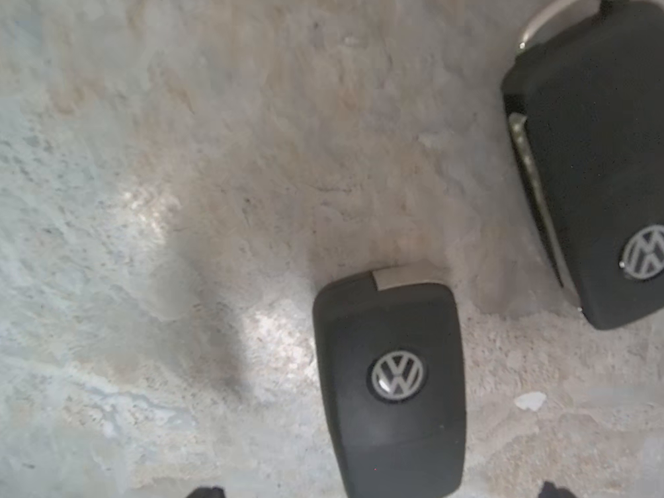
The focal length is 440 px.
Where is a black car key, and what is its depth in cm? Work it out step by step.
Pixel: (385, 316)
Edges: (323, 398), (463, 381)
Size in pixels = √((463 − 323)² + (398 − 381)²) = 141 px
True size ≈ 3.2 cm
Depth = focal length × true size / size in pixels = 440 × 3.2 / 141 = 10.0 cm
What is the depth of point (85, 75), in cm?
8.1
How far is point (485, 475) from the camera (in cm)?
13.6
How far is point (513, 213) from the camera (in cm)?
10.4
